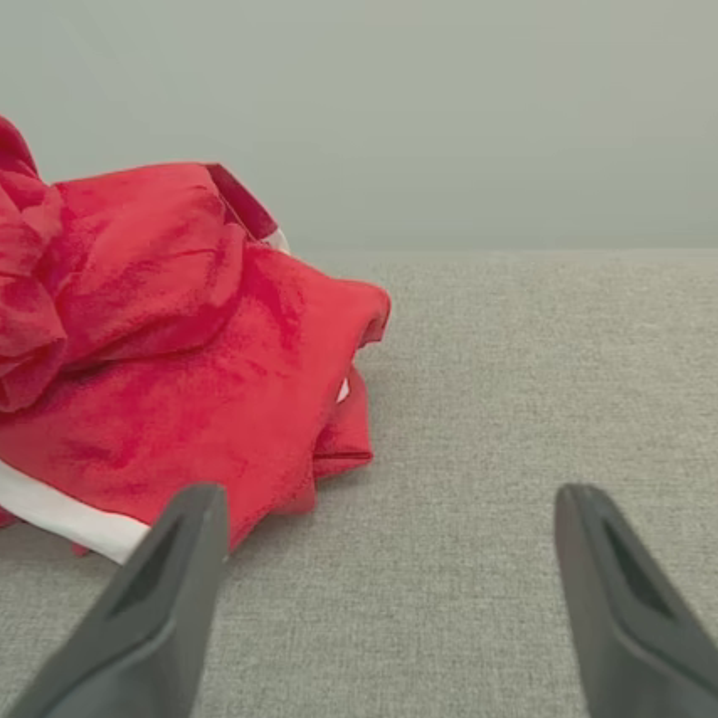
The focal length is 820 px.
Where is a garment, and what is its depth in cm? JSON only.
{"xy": [63, 350], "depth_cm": 25.4}
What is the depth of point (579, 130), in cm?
72.1
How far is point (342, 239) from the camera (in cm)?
80.2
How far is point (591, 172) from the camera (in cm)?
74.3
